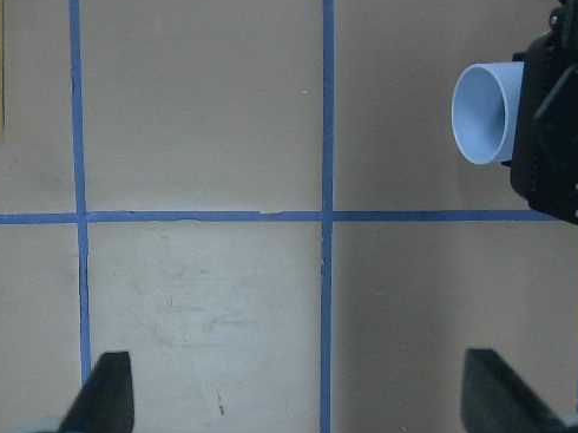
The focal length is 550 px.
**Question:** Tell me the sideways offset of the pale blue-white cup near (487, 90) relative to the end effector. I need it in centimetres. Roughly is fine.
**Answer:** Right 16 cm

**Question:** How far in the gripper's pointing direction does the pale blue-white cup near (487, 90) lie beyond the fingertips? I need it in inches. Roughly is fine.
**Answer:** Roughly 12 in

